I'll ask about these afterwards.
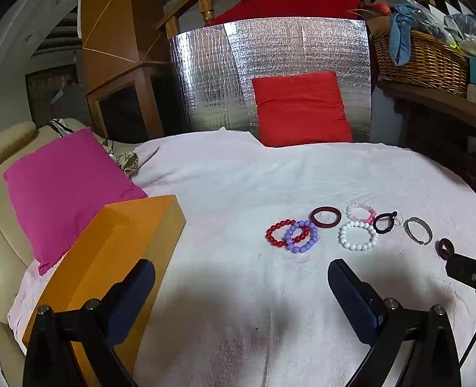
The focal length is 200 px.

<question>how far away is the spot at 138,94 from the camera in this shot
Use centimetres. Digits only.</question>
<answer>78.4</answer>
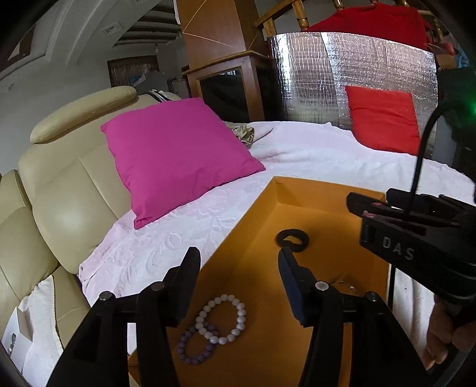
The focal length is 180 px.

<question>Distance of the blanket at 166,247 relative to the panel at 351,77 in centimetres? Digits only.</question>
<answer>111.2</answer>
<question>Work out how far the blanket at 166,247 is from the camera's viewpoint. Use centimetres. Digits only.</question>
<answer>32.7</answer>
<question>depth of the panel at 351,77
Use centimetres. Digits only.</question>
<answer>65.4</answer>
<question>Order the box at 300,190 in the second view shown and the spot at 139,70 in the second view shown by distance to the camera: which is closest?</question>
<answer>box at 300,190 in the second view shown</answer>
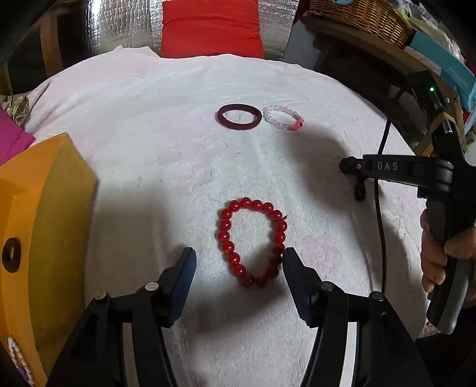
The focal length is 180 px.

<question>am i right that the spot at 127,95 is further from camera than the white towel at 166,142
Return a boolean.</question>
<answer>true</answer>
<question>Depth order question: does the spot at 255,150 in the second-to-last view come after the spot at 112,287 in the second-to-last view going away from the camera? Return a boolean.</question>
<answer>true</answer>
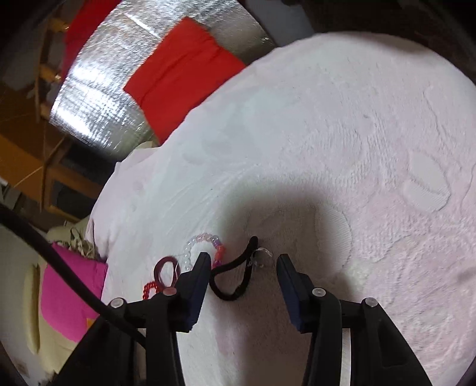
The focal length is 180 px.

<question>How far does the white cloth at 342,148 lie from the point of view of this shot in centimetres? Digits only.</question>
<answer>13.6</answer>
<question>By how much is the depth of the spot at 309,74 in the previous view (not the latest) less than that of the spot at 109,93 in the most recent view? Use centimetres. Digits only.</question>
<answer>12.1</answer>
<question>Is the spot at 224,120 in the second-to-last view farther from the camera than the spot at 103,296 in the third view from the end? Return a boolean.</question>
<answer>true</answer>
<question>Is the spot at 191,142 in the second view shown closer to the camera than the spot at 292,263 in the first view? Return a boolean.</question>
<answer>false</answer>
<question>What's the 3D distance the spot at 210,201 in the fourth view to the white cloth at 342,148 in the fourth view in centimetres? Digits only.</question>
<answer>15.4</answer>
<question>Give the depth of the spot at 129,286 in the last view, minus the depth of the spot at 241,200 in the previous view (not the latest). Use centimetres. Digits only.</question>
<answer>13.6</answer>
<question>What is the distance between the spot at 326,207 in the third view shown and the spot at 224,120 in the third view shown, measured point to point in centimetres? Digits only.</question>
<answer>15.2</answer>
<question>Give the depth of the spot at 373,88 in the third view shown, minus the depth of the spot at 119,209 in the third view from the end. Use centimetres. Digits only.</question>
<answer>13.6</answer>
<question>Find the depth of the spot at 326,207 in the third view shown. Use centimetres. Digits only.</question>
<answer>16.1</answer>
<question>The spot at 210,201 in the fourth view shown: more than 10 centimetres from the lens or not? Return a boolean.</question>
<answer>true</answer>
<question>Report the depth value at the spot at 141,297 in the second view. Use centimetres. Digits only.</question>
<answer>6.4</answer>
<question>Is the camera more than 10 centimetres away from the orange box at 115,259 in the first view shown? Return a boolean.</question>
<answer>true</answer>
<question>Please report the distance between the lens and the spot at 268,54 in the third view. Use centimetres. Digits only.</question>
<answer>69.3</answer>
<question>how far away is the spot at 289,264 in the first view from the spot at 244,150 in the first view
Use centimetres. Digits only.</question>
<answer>44.2</answer>
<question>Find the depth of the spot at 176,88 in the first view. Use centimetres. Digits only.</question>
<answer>95.9</answer>
